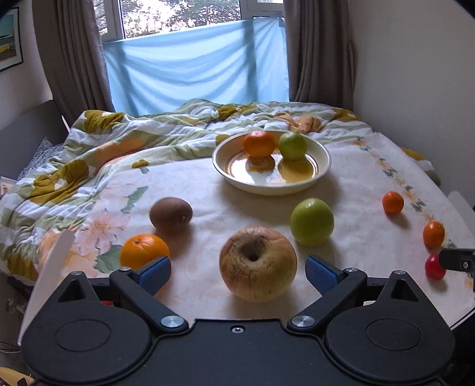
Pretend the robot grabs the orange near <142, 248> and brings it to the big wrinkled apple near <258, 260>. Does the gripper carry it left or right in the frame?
right

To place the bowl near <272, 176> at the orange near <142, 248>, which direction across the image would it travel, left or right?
left

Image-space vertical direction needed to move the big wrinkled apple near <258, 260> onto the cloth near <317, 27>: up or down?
up

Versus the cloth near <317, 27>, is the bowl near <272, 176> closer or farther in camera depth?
closer

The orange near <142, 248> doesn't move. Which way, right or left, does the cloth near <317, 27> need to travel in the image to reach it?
left

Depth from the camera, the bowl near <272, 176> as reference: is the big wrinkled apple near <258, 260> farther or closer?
closer

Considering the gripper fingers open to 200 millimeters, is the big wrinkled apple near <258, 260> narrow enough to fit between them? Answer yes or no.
yes

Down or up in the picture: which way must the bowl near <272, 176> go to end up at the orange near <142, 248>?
down

